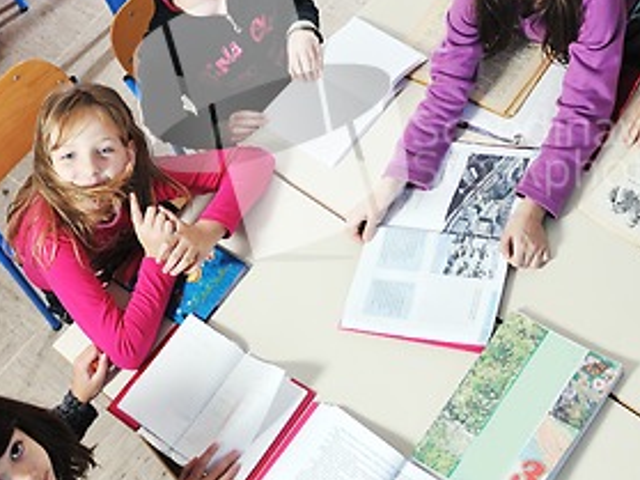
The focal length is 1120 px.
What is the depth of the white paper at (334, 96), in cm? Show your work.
Edge pixels: (382, 29), (275, 154)
Actual size ≈ 31.9 cm
Apparent size = √((382 − 275)² + (154 − 29)²) = 165 px
Distance from the camera = focal length × actual size ÷ apparent size = 1120 × 31.9 ÷ 165 = 216.5 cm
